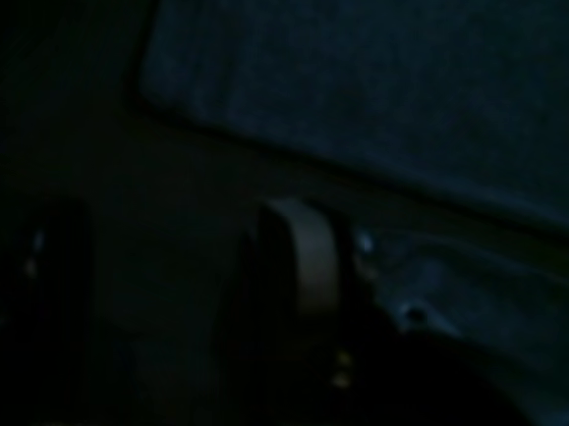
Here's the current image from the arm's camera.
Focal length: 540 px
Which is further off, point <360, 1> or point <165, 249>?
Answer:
point <360, 1>
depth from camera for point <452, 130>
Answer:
9.3 inches
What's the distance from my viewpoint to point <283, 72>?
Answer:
8.5 inches
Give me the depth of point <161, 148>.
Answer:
7.6 inches
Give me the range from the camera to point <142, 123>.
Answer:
7.6 inches
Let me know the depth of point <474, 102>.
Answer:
9.5 inches
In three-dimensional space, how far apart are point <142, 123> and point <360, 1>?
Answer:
4.2 inches
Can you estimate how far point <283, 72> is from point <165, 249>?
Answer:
3.3 inches
